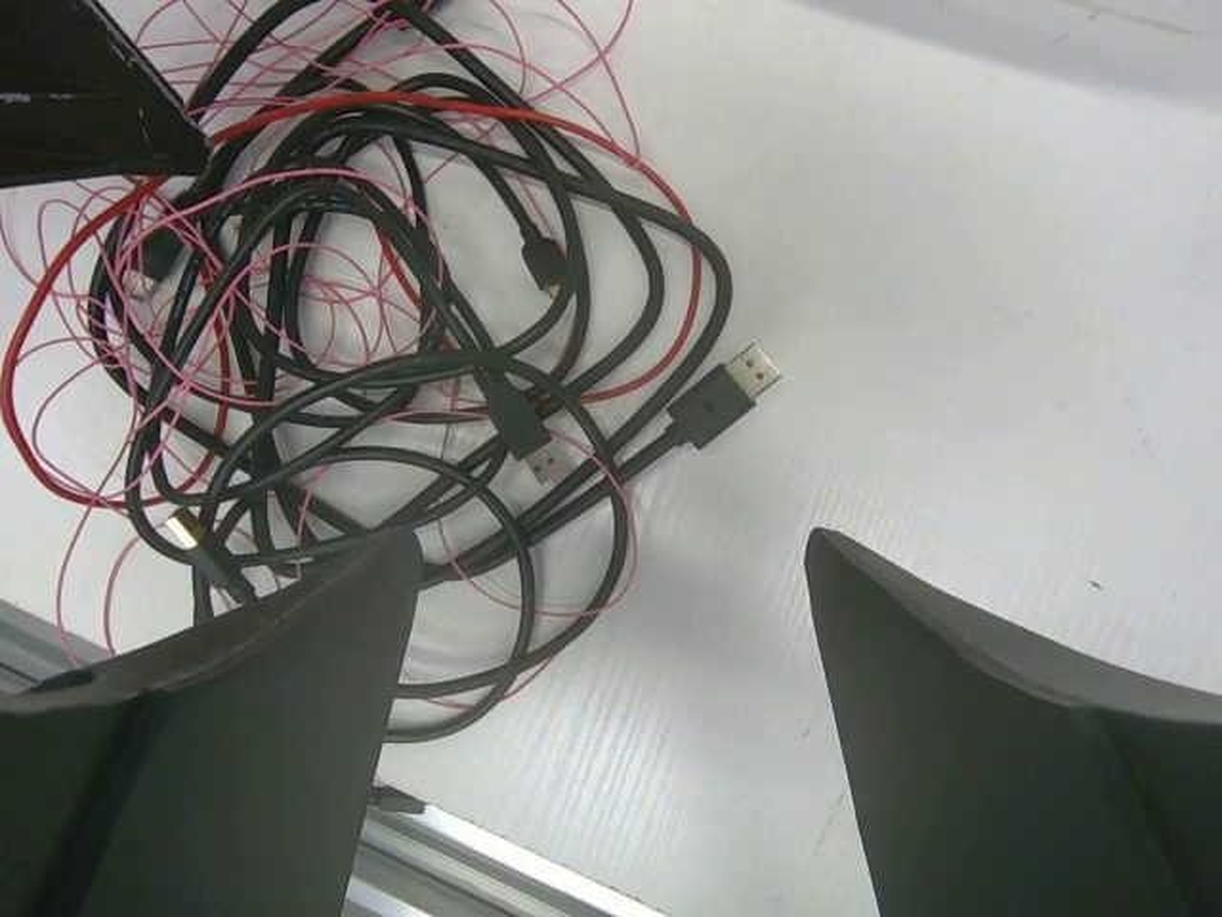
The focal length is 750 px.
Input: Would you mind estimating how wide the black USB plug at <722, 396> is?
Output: 0.020 m.
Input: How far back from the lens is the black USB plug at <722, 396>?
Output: 0.265 m.
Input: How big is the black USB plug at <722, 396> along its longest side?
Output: 0.042 m.
